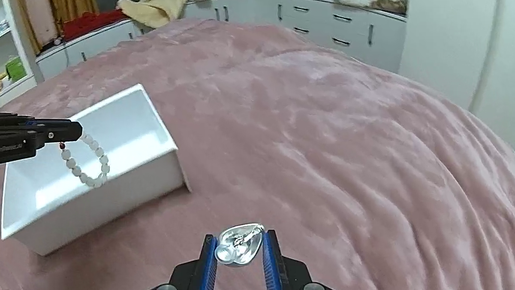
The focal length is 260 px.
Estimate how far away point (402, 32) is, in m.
1.094
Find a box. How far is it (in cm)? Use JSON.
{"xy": [49, 208], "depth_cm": 26.9}
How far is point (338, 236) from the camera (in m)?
0.303
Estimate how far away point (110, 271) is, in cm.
30.0
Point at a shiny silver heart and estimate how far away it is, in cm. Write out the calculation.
Location: (239, 243)
Opposite edges: (234, 265), (242, 225)
Size in pixels = sqrt((242 - 234)^2 + (265 - 225)^2) = 41 px
True size: about 2.0 cm
Distance from the camera = focal length * true size / size in pixels = 260 * 2.0 / 41 = 12.7 cm
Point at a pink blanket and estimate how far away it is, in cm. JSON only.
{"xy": [380, 185], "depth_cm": 34.4}
